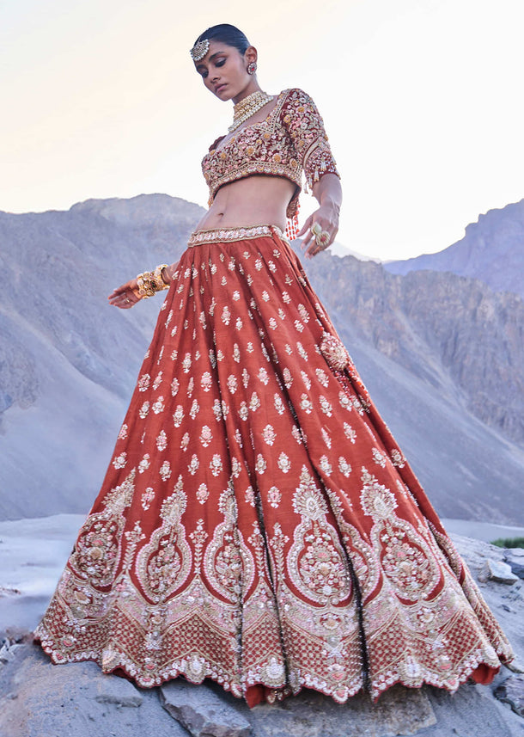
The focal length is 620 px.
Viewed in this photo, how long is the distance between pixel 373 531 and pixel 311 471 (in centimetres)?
26

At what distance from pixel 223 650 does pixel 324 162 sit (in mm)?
1695

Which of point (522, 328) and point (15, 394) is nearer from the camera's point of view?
point (15, 394)

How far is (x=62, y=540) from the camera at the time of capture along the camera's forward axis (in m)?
4.01

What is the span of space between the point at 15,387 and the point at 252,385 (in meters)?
14.1

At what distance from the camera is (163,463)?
80.4 inches

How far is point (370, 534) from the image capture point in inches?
72.4

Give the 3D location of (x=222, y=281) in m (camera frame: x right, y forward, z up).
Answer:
(-0.15, 2.30, 0.32)

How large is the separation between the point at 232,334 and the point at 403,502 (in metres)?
0.81

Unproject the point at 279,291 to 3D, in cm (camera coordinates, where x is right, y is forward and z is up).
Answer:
(6, 227, 28)

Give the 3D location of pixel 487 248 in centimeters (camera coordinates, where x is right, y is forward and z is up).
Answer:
(1610, 4412, 859)

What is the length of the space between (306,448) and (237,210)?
1024mm

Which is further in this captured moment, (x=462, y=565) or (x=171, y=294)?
(x=171, y=294)

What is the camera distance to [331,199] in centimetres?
221

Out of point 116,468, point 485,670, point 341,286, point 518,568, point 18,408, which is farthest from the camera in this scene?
point 341,286

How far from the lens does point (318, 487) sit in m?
1.90

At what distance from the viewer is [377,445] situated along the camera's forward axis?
1996 mm

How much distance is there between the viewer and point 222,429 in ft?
6.71

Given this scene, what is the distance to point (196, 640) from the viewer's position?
1762mm

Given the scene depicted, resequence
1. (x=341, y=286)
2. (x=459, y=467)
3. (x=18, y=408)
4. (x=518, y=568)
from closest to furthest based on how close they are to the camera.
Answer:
(x=518, y=568) < (x=18, y=408) < (x=459, y=467) < (x=341, y=286)

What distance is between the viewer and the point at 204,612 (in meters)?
1.78

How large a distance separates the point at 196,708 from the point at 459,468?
23.9 metres

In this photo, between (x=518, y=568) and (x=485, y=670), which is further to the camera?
(x=518, y=568)
